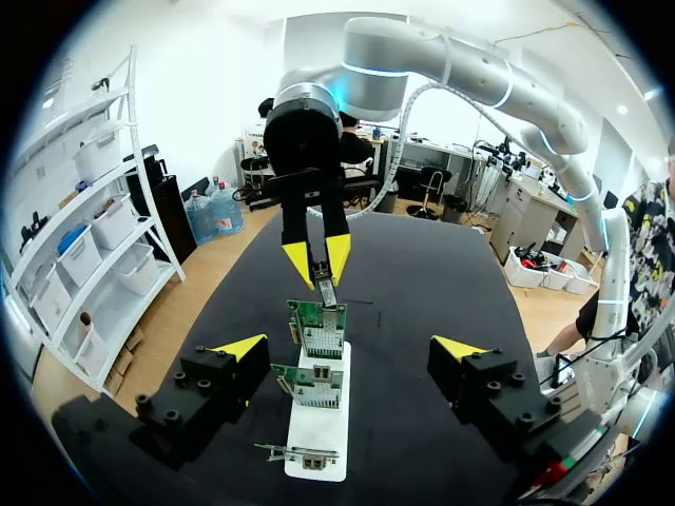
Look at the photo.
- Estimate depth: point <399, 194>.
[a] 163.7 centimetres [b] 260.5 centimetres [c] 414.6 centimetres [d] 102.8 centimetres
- [b]
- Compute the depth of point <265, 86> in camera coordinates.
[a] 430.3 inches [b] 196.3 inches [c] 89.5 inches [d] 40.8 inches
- [c]
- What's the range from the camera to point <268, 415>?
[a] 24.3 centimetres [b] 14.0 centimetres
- [a]
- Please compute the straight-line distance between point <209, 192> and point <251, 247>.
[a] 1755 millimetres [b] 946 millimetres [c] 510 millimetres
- [a]
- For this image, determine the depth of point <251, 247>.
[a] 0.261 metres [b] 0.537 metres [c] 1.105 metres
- [b]
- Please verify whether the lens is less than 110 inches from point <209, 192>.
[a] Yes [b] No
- [a]
